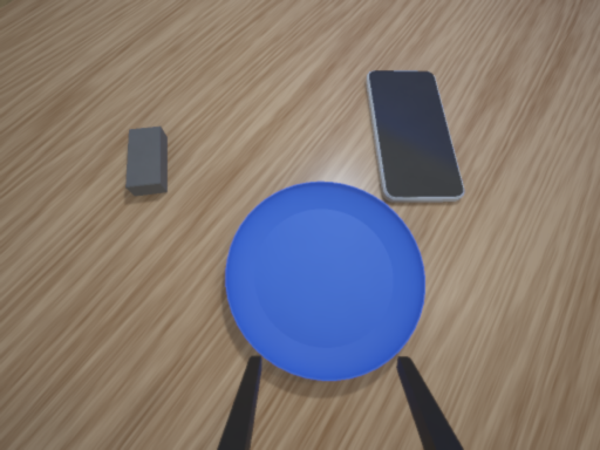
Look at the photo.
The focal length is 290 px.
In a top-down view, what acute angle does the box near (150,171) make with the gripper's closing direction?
Roughly 81 degrees
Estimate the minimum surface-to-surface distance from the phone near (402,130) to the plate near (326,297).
Roughly 17 mm
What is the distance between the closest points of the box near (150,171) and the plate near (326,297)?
Roughly 81 mm
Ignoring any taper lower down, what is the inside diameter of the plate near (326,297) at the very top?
Roughly 153 mm
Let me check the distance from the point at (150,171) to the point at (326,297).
Roughly 184 mm
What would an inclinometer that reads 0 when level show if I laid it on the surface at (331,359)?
Roughly 27 degrees
